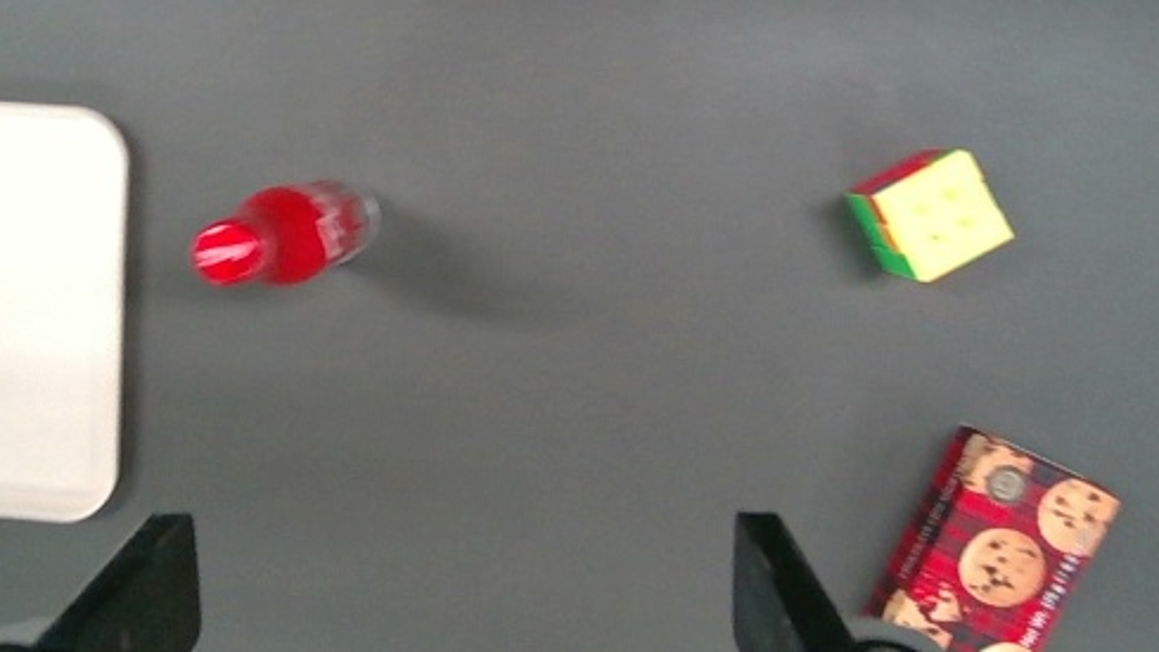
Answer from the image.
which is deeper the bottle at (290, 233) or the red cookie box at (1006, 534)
the red cookie box
